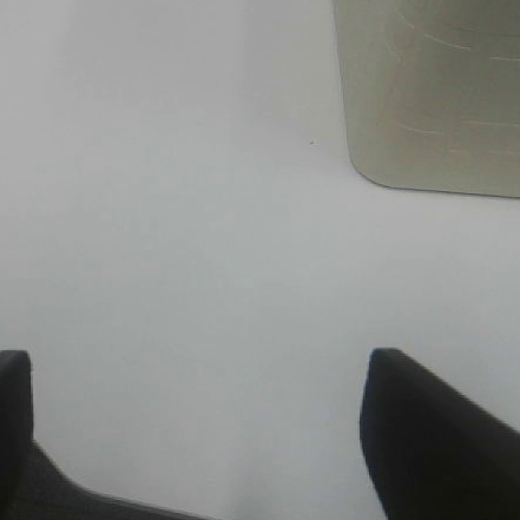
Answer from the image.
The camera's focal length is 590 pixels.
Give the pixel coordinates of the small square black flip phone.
Not visible.
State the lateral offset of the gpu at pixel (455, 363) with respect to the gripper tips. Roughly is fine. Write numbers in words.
Gpu not found.
